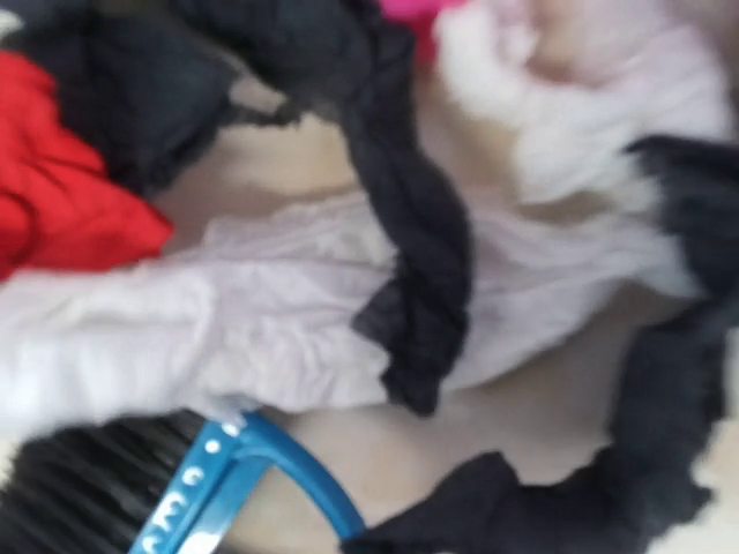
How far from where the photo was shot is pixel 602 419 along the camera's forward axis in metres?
0.114

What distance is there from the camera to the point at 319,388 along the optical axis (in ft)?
0.317

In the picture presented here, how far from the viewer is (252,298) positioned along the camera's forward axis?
91 millimetres

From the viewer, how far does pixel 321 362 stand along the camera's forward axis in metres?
0.095

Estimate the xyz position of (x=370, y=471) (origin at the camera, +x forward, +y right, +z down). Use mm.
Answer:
(112, 1, 38)

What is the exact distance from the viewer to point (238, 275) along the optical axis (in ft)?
0.293

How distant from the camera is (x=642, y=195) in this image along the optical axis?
0.095 metres

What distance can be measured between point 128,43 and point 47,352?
0.050m

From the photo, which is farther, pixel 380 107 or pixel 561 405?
pixel 561 405

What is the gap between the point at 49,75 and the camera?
3.24 inches

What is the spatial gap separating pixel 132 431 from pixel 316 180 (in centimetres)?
5.5

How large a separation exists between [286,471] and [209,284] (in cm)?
3.5

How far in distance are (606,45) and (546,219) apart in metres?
0.032

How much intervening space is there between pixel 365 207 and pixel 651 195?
0.049 metres

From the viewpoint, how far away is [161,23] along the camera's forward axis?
0.087m

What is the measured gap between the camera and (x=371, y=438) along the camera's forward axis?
111 mm

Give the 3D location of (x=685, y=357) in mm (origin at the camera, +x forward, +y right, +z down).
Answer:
(82, 49, 12)

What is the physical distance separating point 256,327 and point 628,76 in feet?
0.238

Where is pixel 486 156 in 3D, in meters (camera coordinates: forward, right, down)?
(0.099, 0.021, -0.021)

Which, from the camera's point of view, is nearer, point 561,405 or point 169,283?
point 169,283
